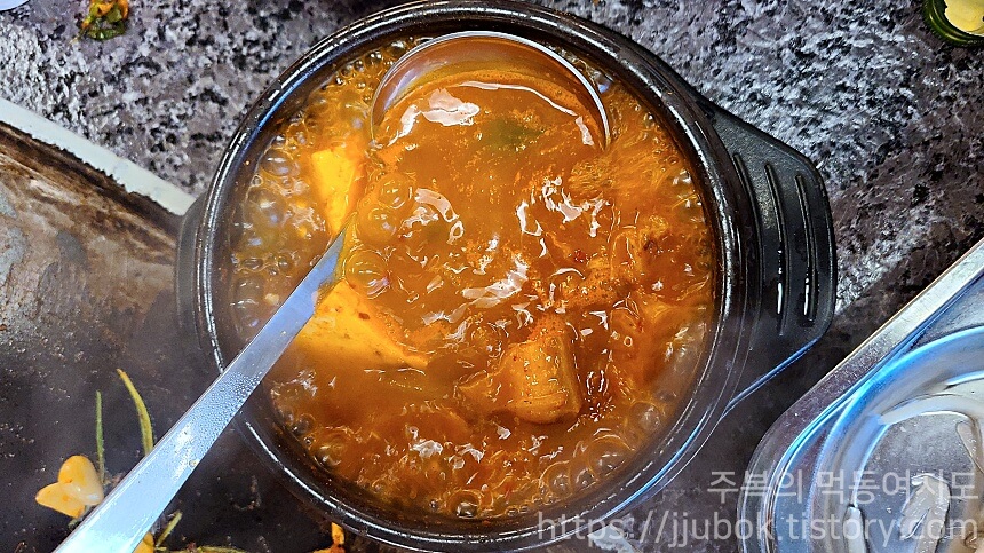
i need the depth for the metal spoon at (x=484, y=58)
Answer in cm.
Looks like 27 cm.

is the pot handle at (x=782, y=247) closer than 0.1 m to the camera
no

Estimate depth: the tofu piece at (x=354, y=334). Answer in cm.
Maybe 27 cm.

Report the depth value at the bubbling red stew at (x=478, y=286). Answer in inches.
10 in.

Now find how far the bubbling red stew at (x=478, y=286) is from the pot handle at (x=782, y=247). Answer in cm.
About 9 cm apart.

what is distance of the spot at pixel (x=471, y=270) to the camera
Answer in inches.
About 10 in from the camera.

